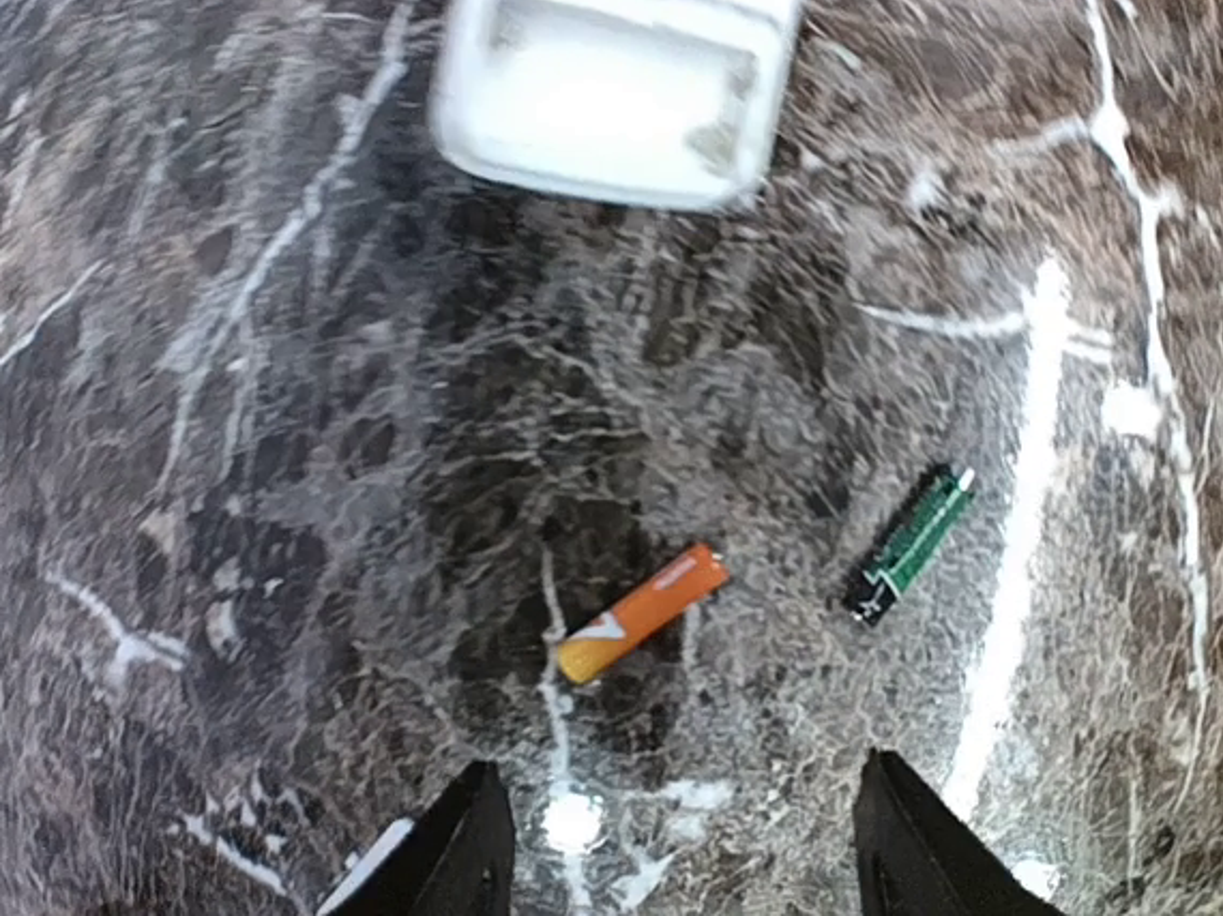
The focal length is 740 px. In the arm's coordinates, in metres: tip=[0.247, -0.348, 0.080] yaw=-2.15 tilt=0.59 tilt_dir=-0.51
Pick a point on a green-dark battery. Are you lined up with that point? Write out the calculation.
Green-dark battery: at (912, 541)
Spot straight below the gripper: (701, 688)
Error right in the picture ≈ 0.049 m
Error up in the picture ≈ 0.033 m
Picture right, in the arm's axes = (cos(yaw), sin(yaw)) = (cos(-2.15), sin(-2.15)) = (-0.547, -0.837)
Picture up, in the arm's axes = (-sin(yaw), cos(yaw)) = (0.837, -0.547)
Move = error right × picture right + error up × picture up = 0.049 × (-0.547, -0.837) + 0.033 × (0.837, -0.547) = (0.001, -0.059) m
Target = tip + move = (0.247, -0.348) + (0.001, -0.059) = (0.248, -0.407) m
Distance to move = √(0.001² + (-0.059)²) = 0.059 m
Lined up (within 0.02 m)? 0.059 ≥ 0.02, so no
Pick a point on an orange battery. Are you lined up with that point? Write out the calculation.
Orange battery: at (640, 614)
Spot straight below the gripper: (701, 688)
Error right in the picture ≈ -0.013 m
Error up in the picture ≈ 0.019 m
Picture right, in the arm's axes = (cos(yaw), sin(yaw)) = (cos(-2.15), sin(-2.15)) = (-0.547, -0.837)
Picture up, in the arm's axes = (-sin(yaw), cos(yaw)) = (0.837, -0.547)
Move = error right × picture right + error up × picture up = -0.013 × (-0.547, -0.837) + 0.019 × (0.837, -0.547) = (0.023, 0.000) m
Target = tip + move = (0.247, -0.348) + (0.023, 0.000) = (0.270, -0.348) m
Distance to move = √(0.023² + 0.000²) = 0.023 m
Lined up (within 0.02 m)? 0.023 ≥ 0.02, so no
